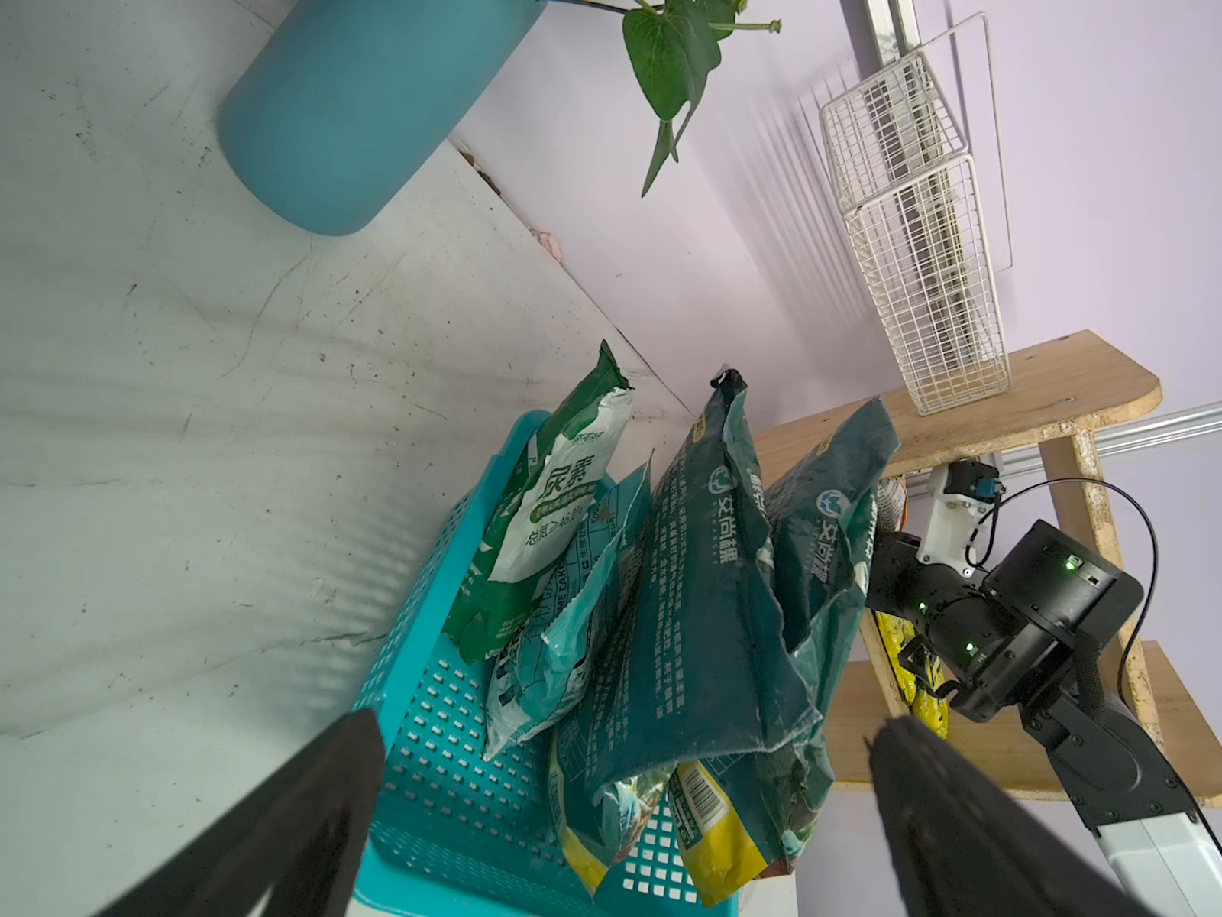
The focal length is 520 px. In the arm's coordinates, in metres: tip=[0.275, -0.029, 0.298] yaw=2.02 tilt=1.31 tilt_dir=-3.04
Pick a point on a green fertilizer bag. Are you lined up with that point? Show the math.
Green fertilizer bag: at (548, 494)
Spot straight below the gripper: (152, 829)
Error right in the picture ~ 0.078 m
Error up in the picture ~ 0.145 m
Picture right, in the arm's axes = (cos(yaw), sin(yaw)) = (cos(2.02), sin(2.02)) = (-0.434, 0.901)
Picture up, in the arm's axes = (-sin(yaw), cos(yaw)) = (-0.901, -0.434)
Move = error right * picture right + error up * picture up = 0.078 * (-0.434, 0.901) + 0.145 * (-0.901, -0.434) = (-0.164, 0.007) m
New position = tip + move = (0.275, -0.029) + (-0.164, 0.007) = (0.111, -0.022) m
Distance to move = sqrt((-0.164)**2 + 0.007**2) = 0.164 m
Lined up (within 0.02 m)? 0.164 >= 0.02, so no
